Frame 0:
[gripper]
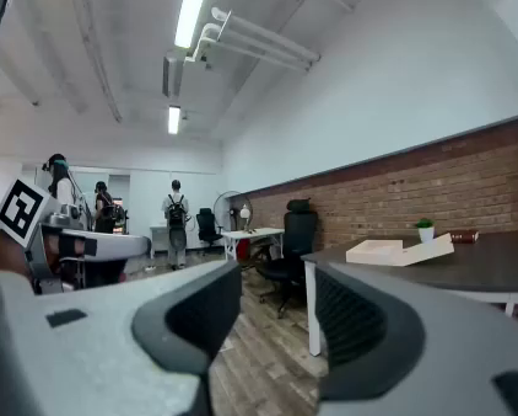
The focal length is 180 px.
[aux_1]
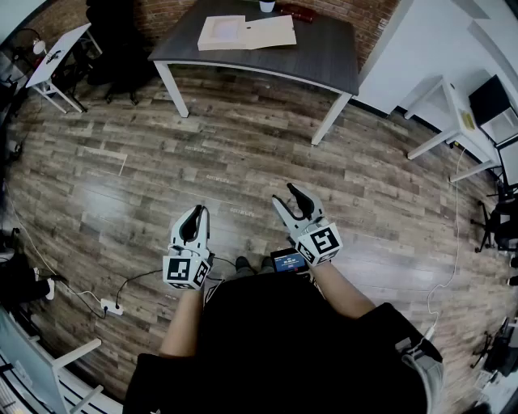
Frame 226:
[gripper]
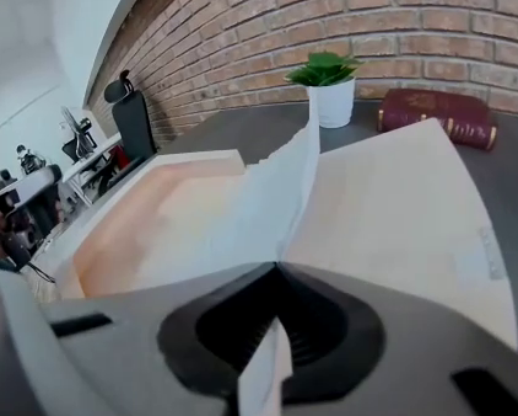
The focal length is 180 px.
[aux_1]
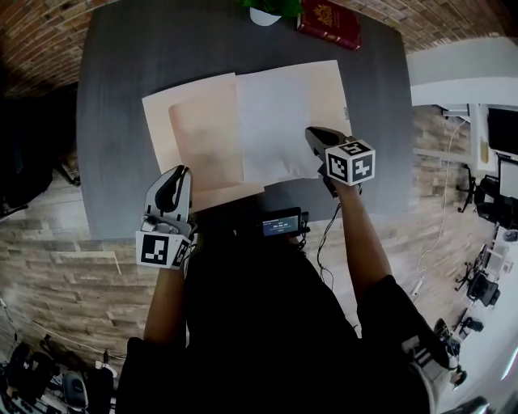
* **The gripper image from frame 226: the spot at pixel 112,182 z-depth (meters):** 0.9
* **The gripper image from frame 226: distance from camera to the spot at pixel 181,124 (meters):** 1.1
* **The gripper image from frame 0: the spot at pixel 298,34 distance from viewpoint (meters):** 1.7
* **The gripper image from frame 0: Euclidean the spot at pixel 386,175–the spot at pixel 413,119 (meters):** 0.5
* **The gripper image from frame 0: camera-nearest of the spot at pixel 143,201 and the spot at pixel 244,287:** spot at pixel 244,287
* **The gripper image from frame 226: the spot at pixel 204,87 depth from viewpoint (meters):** 0.7
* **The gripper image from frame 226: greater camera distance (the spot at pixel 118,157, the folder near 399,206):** spot at pixel 118,157
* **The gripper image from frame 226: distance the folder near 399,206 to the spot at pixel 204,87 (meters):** 0.9
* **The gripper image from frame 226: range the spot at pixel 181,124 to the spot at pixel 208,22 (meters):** 0.7
